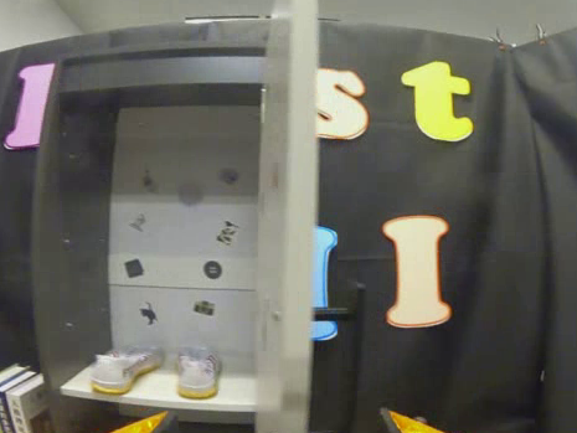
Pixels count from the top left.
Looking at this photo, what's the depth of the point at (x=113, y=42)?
About 1.031m.
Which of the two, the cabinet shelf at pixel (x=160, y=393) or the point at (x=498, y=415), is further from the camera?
The point at (x=498, y=415).
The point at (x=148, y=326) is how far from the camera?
About 0.803m.
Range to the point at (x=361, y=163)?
About 1.020m.
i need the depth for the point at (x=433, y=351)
About 0.935m.
